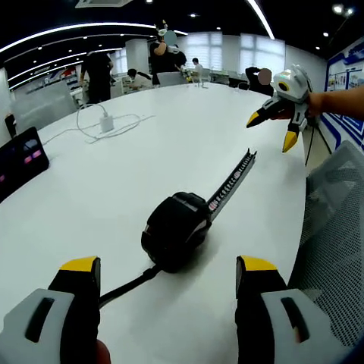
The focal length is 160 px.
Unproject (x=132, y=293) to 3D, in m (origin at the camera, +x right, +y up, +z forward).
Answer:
(-0.057, -0.135, 0.154)

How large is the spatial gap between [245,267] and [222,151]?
0.351 metres

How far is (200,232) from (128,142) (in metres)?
0.361

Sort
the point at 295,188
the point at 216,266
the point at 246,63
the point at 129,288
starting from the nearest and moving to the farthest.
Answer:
the point at 129,288, the point at 216,266, the point at 295,188, the point at 246,63

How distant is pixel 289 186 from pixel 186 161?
0.815 ft

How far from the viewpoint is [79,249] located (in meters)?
0.191

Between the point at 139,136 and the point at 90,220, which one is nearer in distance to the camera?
the point at 90,220

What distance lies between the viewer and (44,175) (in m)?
0.323

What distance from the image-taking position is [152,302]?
0.481 ft

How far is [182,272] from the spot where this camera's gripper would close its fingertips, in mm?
85

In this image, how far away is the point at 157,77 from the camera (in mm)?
1371

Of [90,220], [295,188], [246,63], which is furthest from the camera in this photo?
[246,63]

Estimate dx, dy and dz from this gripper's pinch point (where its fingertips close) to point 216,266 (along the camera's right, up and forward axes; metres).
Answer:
(0.050, -0.051, 0.073)

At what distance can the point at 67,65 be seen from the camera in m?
3.710

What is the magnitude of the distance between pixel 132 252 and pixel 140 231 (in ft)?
0.122

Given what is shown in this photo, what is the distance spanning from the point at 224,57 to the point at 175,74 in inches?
175.76

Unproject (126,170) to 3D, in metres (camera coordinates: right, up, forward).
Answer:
(-0.122, 0.026, 0.337)

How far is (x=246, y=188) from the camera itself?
0.299m

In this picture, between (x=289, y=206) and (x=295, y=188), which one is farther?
(x=295, y=188)

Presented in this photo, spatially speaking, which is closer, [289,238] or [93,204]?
[289,238]

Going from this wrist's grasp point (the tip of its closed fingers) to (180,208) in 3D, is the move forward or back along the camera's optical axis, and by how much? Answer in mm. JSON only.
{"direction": "forward", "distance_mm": 35}

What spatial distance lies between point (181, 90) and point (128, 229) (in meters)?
1.252

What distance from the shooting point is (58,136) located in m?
0.527

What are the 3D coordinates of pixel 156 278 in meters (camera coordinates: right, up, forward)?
(-0.030, -0.120, 0.172)

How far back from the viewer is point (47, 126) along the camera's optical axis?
0.676 meters

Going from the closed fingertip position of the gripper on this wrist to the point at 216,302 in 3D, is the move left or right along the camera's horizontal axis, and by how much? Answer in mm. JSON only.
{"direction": "right", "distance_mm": 47}

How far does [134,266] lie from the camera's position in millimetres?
184
